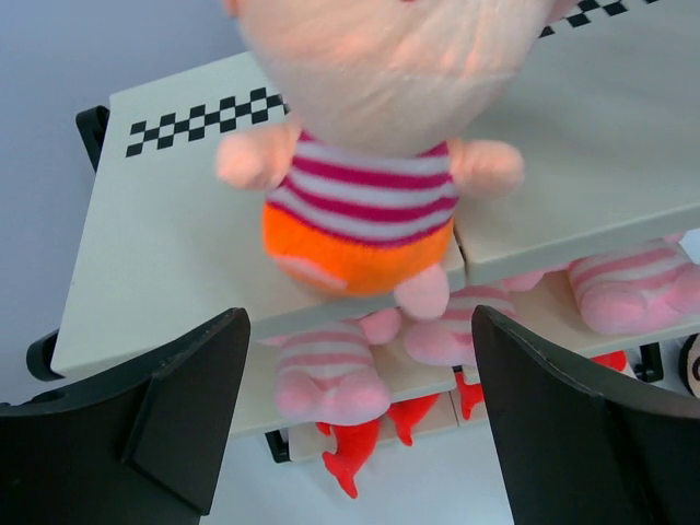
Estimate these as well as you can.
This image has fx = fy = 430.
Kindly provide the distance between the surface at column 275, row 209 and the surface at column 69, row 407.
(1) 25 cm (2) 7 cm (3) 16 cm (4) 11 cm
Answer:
4
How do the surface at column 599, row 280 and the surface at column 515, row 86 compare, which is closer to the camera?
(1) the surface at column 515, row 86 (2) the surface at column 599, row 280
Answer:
1
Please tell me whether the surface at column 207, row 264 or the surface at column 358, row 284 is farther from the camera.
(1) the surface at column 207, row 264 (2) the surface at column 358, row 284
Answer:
1
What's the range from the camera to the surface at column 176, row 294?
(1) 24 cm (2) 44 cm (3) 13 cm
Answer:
1
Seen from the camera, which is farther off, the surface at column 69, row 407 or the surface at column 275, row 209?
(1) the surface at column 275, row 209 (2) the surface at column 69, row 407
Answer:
1
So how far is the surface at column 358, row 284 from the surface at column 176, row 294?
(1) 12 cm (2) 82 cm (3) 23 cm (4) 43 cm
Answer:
1
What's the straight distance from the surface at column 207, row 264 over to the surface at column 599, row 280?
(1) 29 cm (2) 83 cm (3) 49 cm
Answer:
1
